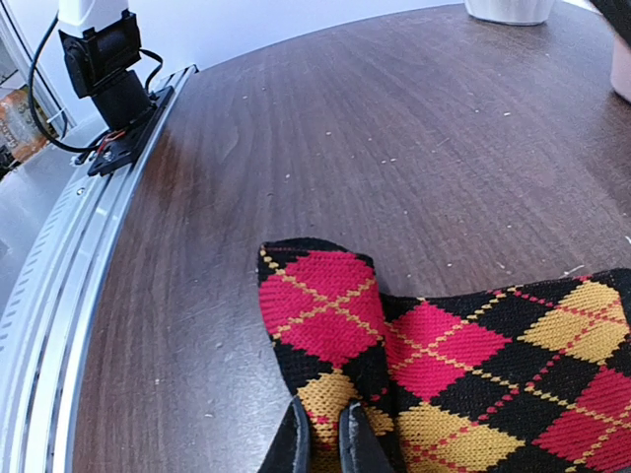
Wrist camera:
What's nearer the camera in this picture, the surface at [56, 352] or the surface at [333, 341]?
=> surface at [333, 341]
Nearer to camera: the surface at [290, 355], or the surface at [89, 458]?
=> surface at [290, 355]
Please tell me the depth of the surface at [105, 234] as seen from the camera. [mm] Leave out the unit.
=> 213
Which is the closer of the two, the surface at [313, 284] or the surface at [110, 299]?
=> surface at [313, 284]
